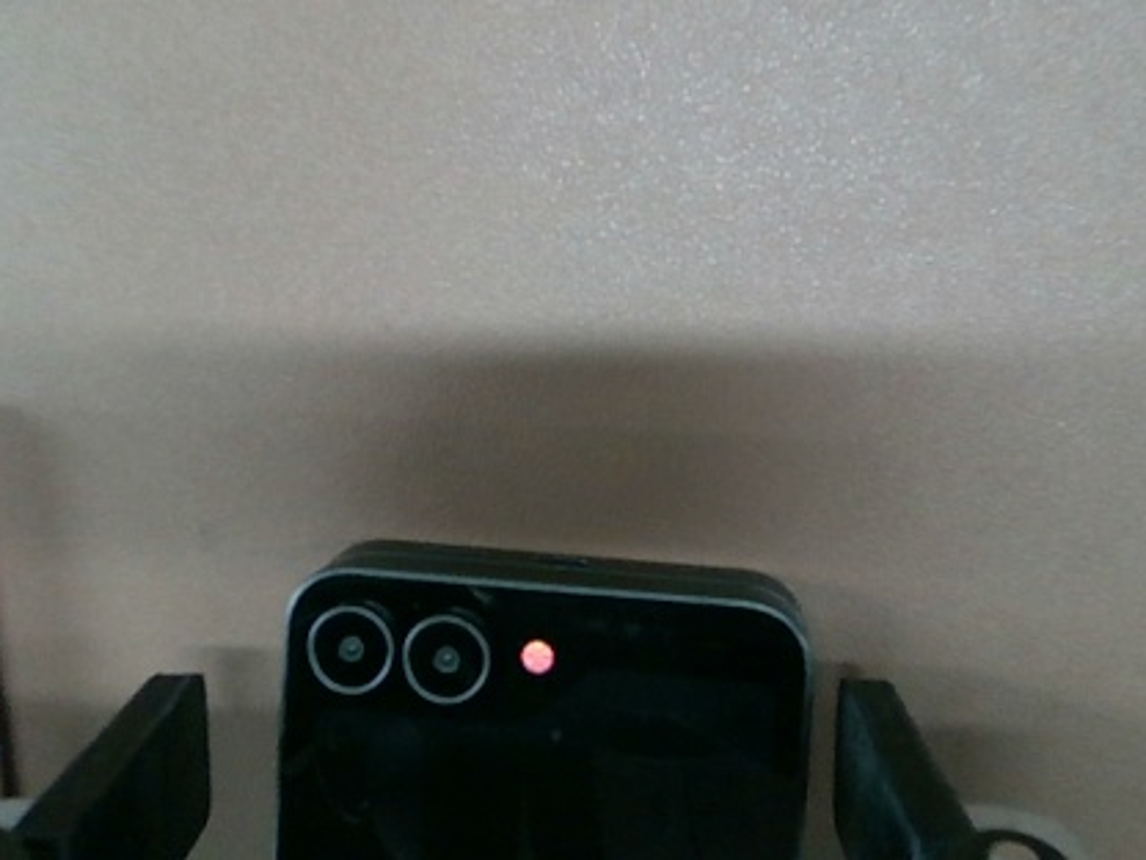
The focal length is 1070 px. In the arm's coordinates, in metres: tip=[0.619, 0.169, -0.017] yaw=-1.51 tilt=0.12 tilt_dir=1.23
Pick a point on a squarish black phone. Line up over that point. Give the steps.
Squarish black phone: pixel (544, 756)
Spot straight below the gripper: (525, 702)
Offset right in the picture ~ 0.006 m
Offset up in the picture ~ 0.003 m
Picture right, in the arm's axes = (cos(yaw), sin(yaw)) = (cos(-1.51), sin(-1.51)) = (0.061, -0.998)
Picture up, in the arm's axes = (-sin(yaw), cos(yaw)) = (0.998, 0.061)
Move = offset right * picture right + offset up * picture up = 0.006 * (0.061, -0.998) + 0.003 * (0.998, 0.061) = (0.003, -0.006) m
Target = tip + move = (0.619, 0.169) + (0.003, -0.006) = (0.622, 0.163) m
Length of the move = sqrt(0.003**2 + (-0.006)**2) = 0.007 m
Lined up already (within 0.02 m)? 0.007 < 0.02, so yes
